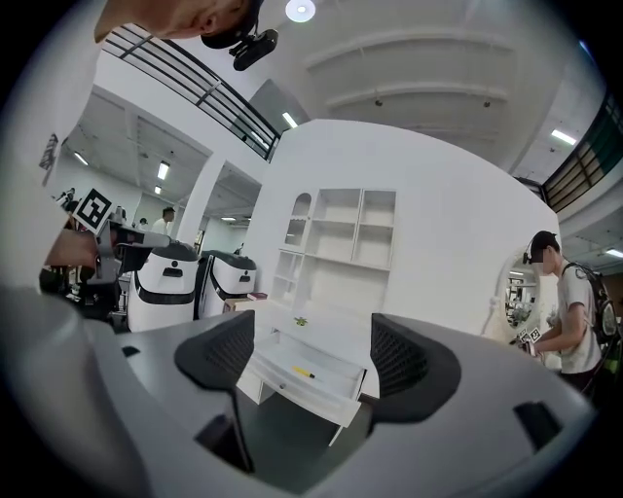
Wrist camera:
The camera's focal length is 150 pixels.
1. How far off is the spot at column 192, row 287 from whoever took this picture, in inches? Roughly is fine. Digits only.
43
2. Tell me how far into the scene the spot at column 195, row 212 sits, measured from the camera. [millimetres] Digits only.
1608
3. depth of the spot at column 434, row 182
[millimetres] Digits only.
1065
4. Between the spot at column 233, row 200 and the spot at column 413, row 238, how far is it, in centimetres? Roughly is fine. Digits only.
451
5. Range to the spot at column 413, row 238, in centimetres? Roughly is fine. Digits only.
108
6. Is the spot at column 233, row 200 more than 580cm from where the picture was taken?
No.
